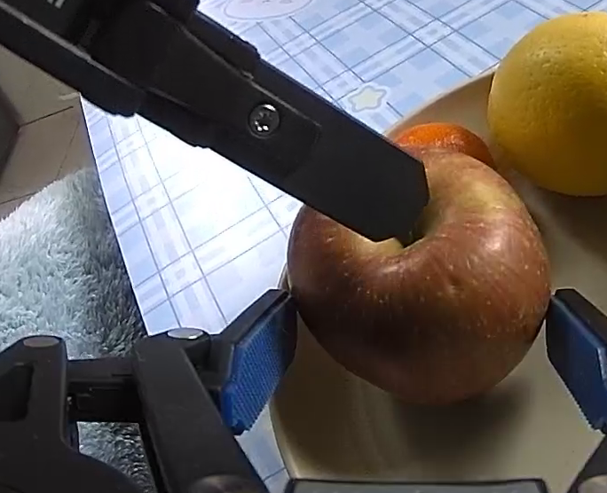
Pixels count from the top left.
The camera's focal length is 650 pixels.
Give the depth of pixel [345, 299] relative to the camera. ~122 mm
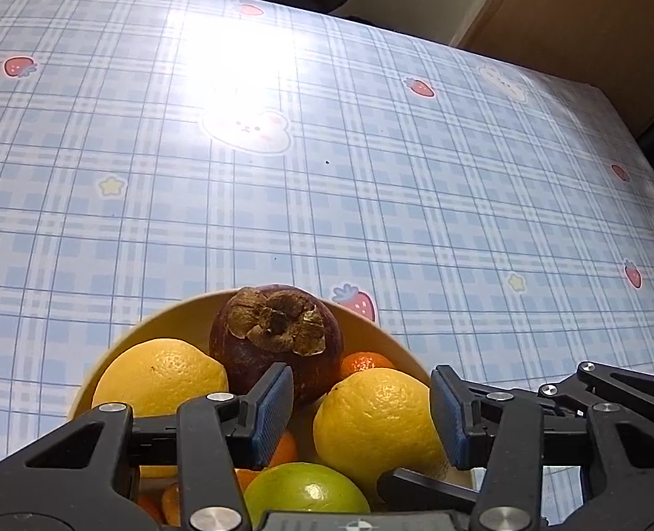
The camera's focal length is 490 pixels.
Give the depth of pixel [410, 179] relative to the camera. ~360 mm
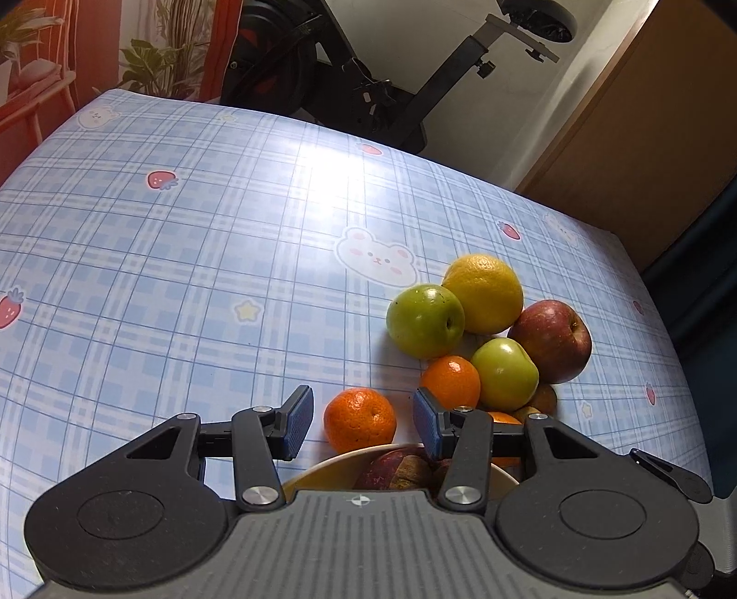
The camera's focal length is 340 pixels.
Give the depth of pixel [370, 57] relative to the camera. ~980 mm
